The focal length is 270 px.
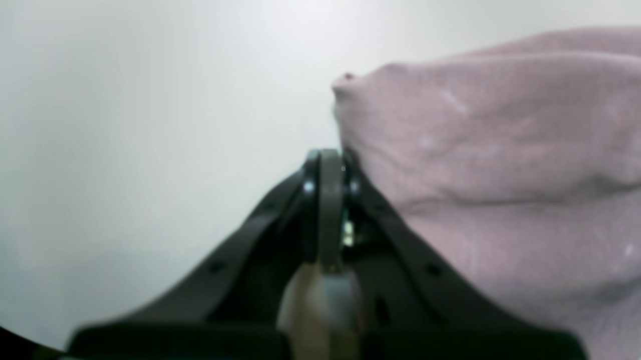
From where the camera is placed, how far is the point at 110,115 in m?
0.12

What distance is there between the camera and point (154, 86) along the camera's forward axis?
0.12 m

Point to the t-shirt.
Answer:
(491, 150)

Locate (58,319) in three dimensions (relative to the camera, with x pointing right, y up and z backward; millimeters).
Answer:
(-143, -73, -143)

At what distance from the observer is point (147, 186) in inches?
4.87

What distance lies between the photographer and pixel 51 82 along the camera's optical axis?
0.379 feet

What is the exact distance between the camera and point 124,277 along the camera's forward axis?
5.33 inches

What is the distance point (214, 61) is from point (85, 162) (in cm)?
7.7

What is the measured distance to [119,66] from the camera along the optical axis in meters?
0.11

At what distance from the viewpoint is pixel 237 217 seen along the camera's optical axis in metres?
0.13

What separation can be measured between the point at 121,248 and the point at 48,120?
0.07 m

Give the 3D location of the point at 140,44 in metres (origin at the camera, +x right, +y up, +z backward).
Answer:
(-0.077, 0.057, -0.111)

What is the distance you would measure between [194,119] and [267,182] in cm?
4.1

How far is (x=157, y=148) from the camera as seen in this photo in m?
0.12
